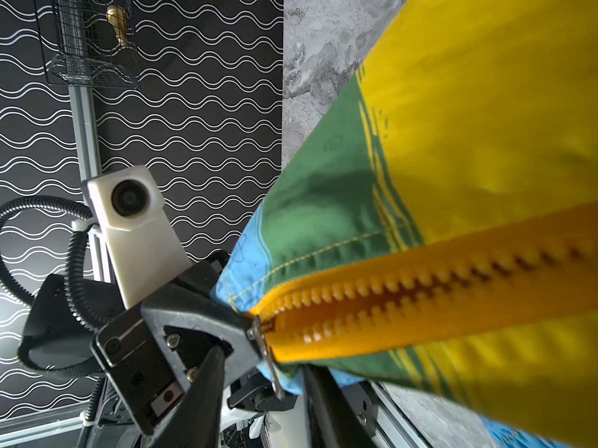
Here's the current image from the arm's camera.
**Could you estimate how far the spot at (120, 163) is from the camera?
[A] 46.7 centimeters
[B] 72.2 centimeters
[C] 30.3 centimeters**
A

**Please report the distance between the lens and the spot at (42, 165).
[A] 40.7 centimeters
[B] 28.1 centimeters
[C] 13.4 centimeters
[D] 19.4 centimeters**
A

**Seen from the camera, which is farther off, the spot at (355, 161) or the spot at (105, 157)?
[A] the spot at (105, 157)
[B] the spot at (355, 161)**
A

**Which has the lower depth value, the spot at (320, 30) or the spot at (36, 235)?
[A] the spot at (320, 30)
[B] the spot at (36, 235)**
A

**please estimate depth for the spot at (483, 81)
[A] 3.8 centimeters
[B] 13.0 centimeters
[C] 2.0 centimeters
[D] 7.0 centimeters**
D

